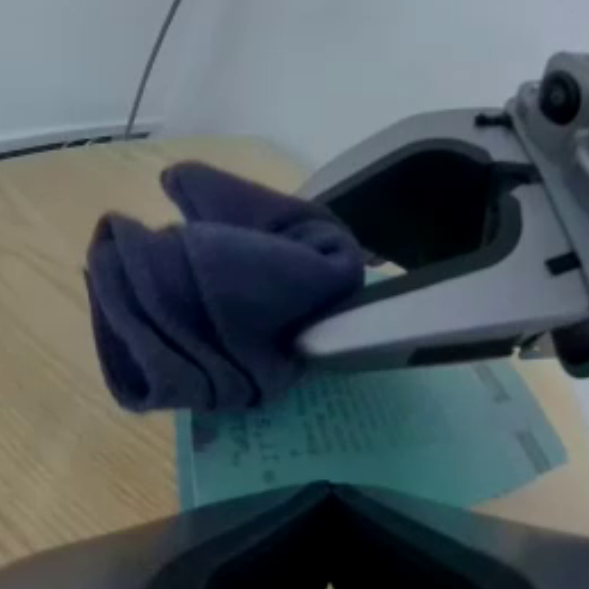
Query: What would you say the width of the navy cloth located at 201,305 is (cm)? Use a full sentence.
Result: The true width of the navy cloth located at 201,305 is 9.3 centimetres.
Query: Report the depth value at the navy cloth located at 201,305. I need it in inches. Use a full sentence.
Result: Seen from the camera, the navy cloth located at 201,305 lies at a depth of 4.1 inches.
